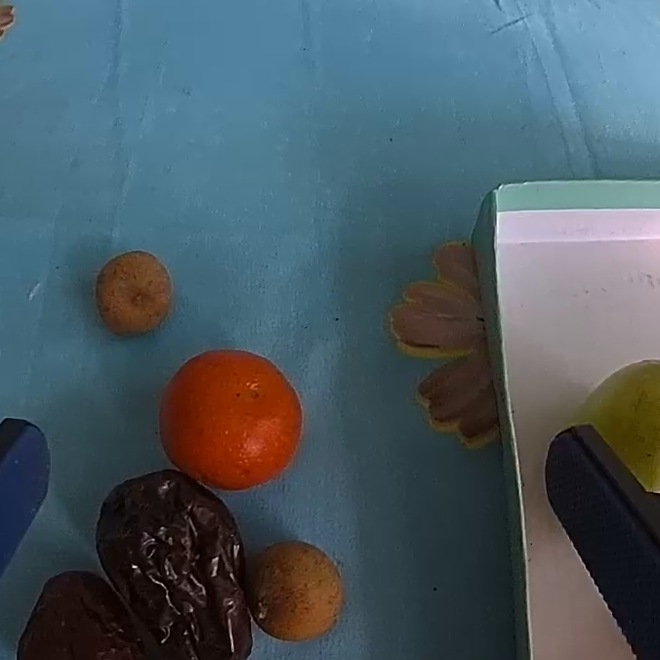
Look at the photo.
1. Consider two statements: the brown nut-like ball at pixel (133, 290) is to the right of the small green fruit at pixel (648, 413), and the brown nut-like ball is to the left of the small green fruit at pixel (648, 413). Which statement fails, the first claim or the second claim?
the first claim
2. Would a gripper moving from the small green fruit at pixel (648, 413) to the brown nut-like ball need to go leftward in the frame?
yes
3. The tray at pixel (572, 281) should sit in the middle of the final image. Trimming is not allowed, only adding canvas: which side, left or right?
right
